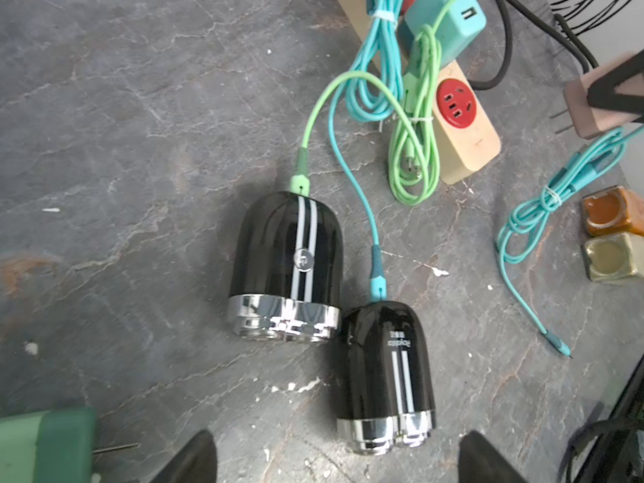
**Question:** Project the fingertip-to-black shaver near x=288, y=257 vector onto the approach axis: how long is it?
1. 8.2 cm
2. 13.1 cm
3. 5.1 cm
4. 3.2 cm
**Answer:** 1

**Question:** how much do we shift the wrist sideways to center the fingers on the black shaver near x=288, y=257
1. left by 2.4 cm
2. right by 2.4 cm
**Answer:** 1

**Question:** In the gripper's frame of reference, is the black shaver near x=288, y=257 up or down from the jaws' axis, and how much?
**Answer:** up by 0.8 cm

